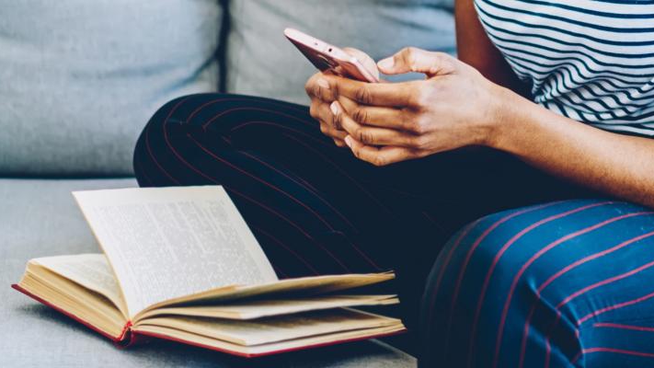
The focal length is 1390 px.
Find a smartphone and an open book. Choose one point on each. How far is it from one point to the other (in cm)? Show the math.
Smartphone: pixel (329, 57), depth ≈ 107.3 cm
Open book: pixel (196, 280), depth ≈ 113.8 cm
Difference in the image plane ≈ 20.6 cm
Depth difference = 113.8 − 107.3 = 6.5 cm
Total distance = √(difference in the image plane² + depth difference²) = √(20.6² + 6.5²) = 21.6 cm
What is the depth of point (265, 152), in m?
1.382
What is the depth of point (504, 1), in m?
1.220
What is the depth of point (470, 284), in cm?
93.5
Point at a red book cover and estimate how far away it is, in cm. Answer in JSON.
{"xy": [135, 339], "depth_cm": 108.7}
